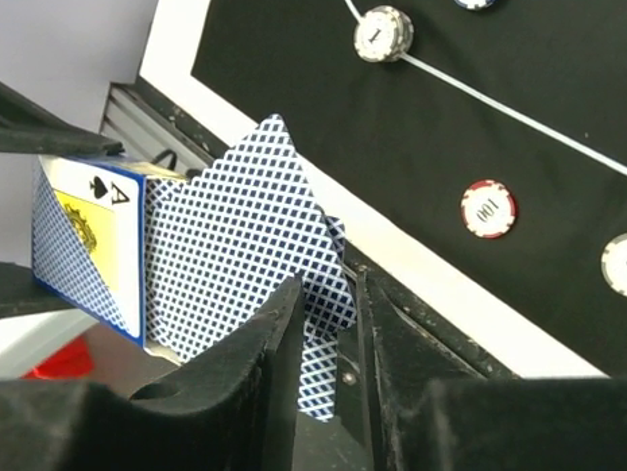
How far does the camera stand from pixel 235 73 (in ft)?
1.784

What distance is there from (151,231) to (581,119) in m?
0.283

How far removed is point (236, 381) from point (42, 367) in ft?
2.466

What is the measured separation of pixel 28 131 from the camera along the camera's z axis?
0.214m

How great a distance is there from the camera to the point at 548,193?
0.353 metres

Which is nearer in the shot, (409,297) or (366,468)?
(409,297)

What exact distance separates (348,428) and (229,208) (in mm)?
381

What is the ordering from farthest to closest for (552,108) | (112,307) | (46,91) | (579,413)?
(46,91) → (552,108) → (112,307) → (579,413)

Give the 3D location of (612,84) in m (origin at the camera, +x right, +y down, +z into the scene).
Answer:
(0.190, -0.096, 0.319)

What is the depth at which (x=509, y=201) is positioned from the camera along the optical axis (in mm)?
366

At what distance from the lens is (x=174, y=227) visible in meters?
0.183

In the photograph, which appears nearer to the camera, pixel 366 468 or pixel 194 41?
pixel 366 468

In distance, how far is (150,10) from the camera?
668mm

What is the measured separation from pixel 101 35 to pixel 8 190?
22.5 cm

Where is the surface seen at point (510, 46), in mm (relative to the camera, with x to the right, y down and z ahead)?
(138, -133, 358)

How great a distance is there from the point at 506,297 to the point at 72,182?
297 mm

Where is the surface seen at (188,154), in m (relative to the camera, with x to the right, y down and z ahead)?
(-0.141, -0.092, 0.606)

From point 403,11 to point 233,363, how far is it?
0.386 m

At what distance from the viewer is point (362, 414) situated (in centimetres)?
47.9

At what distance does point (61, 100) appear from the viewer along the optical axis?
2.172 ft

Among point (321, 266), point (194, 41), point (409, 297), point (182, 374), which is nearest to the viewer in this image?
point (182, 374)

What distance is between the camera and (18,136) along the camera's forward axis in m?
0.211
